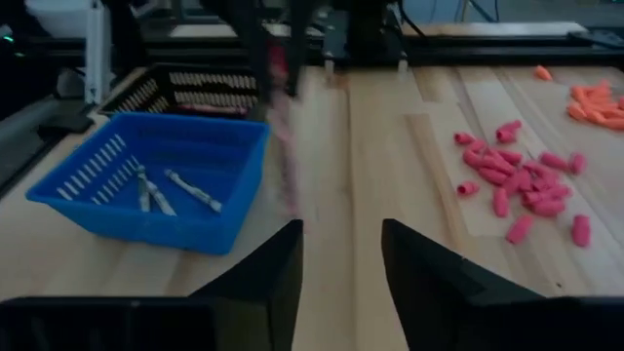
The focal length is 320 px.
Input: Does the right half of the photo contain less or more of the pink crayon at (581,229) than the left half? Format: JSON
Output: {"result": "more"}
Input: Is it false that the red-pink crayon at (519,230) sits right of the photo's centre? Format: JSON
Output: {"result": "no"}
